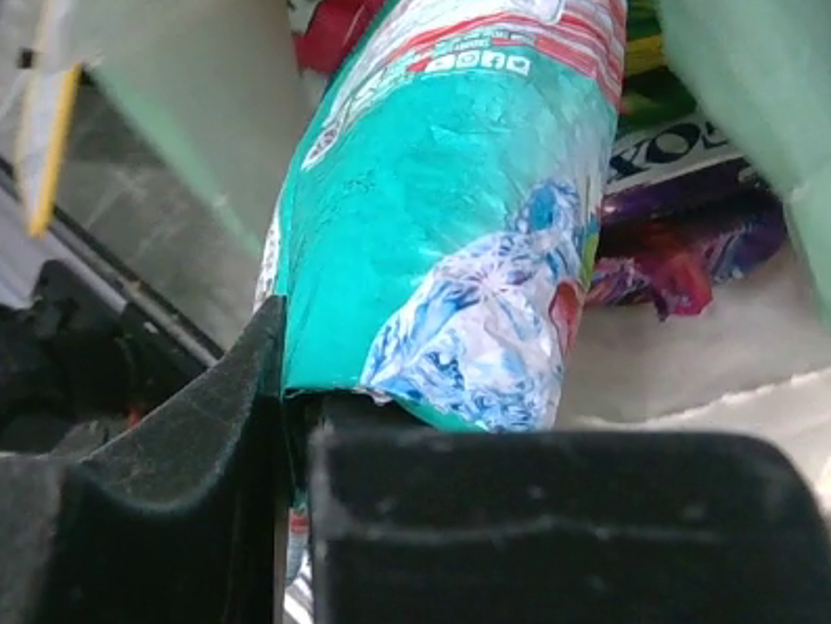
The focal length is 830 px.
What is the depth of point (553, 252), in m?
0.116
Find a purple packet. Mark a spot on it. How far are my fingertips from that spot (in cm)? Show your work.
Where the fingertips would meet: pixel (323, 309), depth ≈ 14.9 cm
Purple packet: pixel (670, 168), depth ≈ 27.2 cm
Ahead = object depth - fingertip depth = 27.2 - 14.9 = 12.3 cm
Right of the fingertips ≈ 11.3 cm
Down from the fingertips ≈ -3.3 cm
Distance = √(ahead² + right² + down²) = √(12.3² + 11.3² + (-3.3)²) = 17.0 cm
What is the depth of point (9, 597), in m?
0.030
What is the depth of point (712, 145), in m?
0.268
